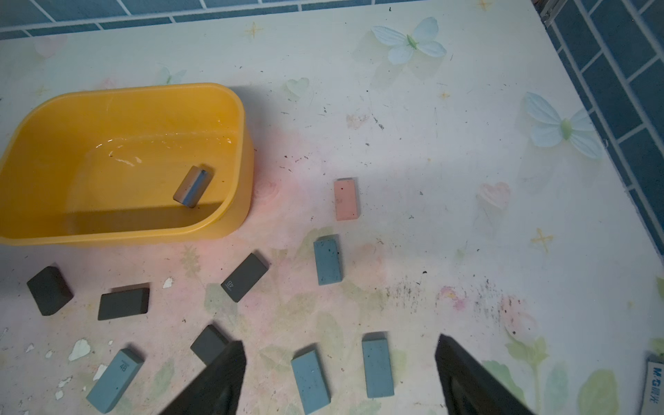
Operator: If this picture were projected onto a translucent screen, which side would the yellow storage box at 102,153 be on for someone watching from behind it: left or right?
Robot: right
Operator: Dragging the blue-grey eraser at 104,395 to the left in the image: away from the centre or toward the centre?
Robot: away from the centre
